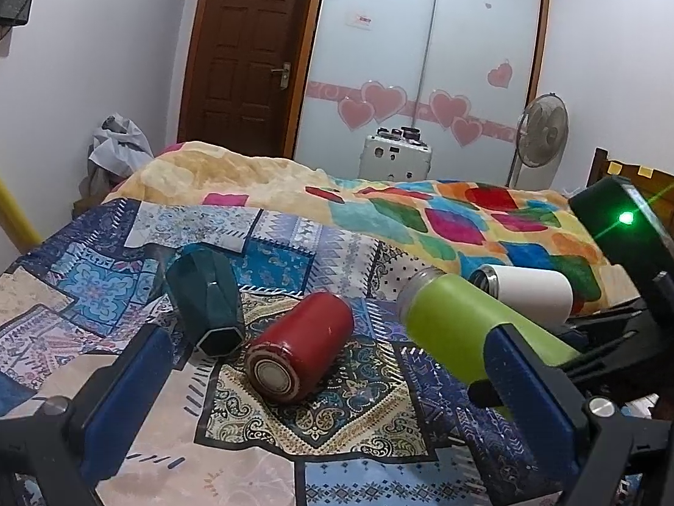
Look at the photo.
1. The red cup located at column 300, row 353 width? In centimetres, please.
6 centimetres.
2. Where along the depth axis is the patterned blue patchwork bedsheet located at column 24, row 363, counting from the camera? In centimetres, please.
31 centimetres.
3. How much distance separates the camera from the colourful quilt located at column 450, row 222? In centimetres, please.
96 centimetres.
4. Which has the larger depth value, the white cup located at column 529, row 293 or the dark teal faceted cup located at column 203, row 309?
The white cup.
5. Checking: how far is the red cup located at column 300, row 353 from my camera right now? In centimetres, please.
27 centimetres.
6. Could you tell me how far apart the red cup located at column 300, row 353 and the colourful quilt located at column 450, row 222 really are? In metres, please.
0.77 metres.
